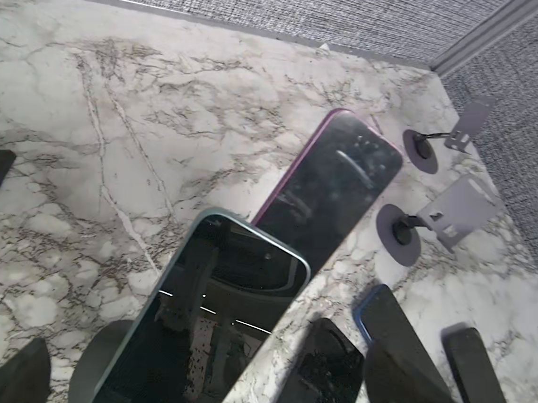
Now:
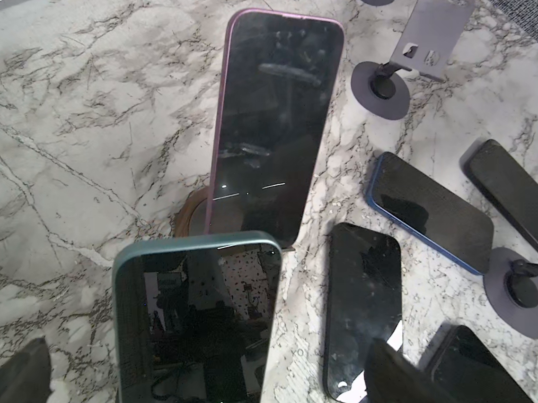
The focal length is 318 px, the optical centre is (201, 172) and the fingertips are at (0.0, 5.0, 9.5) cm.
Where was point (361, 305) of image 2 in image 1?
[315, 398]
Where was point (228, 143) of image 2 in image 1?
[288, 191]
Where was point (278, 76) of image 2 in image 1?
[345, 166]
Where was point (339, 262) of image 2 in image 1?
[311, 349]
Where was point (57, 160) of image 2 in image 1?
[135, 136]
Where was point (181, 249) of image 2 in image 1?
[246, 229]
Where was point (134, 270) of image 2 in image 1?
[201, 230]
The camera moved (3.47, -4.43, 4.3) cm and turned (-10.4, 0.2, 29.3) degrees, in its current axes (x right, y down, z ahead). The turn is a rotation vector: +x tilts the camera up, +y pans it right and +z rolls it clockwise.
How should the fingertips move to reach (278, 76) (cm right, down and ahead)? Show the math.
In image 1: (345, 166)
Lens distortion: small, but non-square pixels can throw off triangulation
Depth ≈ 17.8 cm
Right of the camera ≈ 4.3 cm
Down from the camera ≈ -5.0 cm
Offset = (right, down, depth) - fingertips = (4.3, -5.0, 17.8) - (0.0, 5.0, 9.5) = (4.3, -10.0, 8.3) cm
Between the fingers? no
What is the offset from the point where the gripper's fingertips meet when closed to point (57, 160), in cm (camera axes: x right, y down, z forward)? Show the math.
In image 1: (135, 136)
Lens distortion: small
Without the rotation = (135, 136) rotated by (10.4, -0.2, -29.3) degrees = (108, 117)
Shift in x = 108 - 57 = 51 px
Pixels from centre = 108 - 201 = -93 px
Depth = (focal length * move right - pixels from centre * move ahead) / shift = (318 * 3.47 - (-93) * 4.3) / 51 = (1103.46 - (-399.9)) / 51 = 1503.36 / 51 = 29.5 cm
Right of the camera = (x - centre x) * depth / focal length = (57 - 201) * 29.5 / 318 = -13.4 cm
Down from the camera = (y - centre y) * depth / focal length = (160 - 172) * 29.5 / 318 = -1.1 cm
Offset = (right, down, depth) - fingertips = (-13.4, -1.1, 29.5) - (0.0, 5.0, 9.5) = (-13.4, -6.1, 20.0) cm
Between the fingers? no
